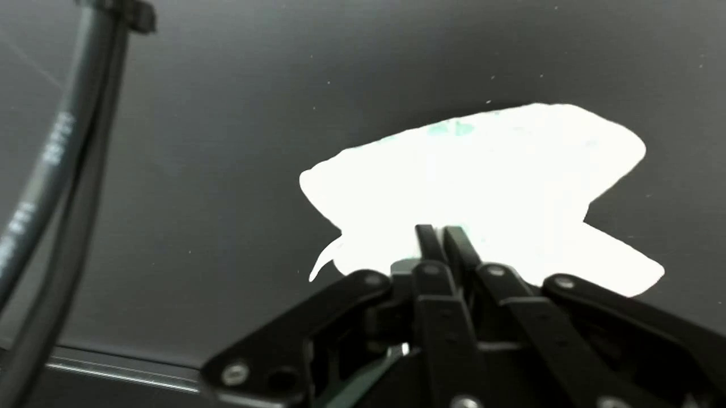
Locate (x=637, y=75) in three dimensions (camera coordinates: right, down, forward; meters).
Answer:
(0.140, -0.067, 0.215)

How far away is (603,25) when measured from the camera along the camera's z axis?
20.6 centimetres

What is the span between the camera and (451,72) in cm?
22.9

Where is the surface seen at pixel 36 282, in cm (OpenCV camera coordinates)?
(-29.7, 6.9, 37.6)

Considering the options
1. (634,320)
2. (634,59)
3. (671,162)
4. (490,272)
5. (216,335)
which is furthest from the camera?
(216,335)

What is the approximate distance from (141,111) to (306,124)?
11.0 cm

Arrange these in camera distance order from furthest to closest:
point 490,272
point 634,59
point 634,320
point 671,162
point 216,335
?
point 216,335, point 671,162, point 634,59, point 490,272, point 634,320

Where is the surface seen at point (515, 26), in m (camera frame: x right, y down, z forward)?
(0.077, -0.091, 0.212)

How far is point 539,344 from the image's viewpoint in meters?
0.089

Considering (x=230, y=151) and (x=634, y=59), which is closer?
(x=634, y=59)

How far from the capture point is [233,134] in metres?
0.269

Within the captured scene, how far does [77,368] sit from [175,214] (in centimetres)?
24.9

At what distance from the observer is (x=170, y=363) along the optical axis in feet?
1.370

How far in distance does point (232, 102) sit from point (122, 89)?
73 mm

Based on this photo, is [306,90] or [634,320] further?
[306,90]

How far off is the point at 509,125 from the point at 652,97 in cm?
7.6

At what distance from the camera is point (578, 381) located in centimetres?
7.5

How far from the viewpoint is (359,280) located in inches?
4.68

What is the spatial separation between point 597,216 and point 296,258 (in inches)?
8.19

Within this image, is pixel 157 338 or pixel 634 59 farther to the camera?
pixel 157 338

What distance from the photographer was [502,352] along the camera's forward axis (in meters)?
0.096

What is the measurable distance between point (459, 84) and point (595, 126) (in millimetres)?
74

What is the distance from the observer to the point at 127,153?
289 millimetres
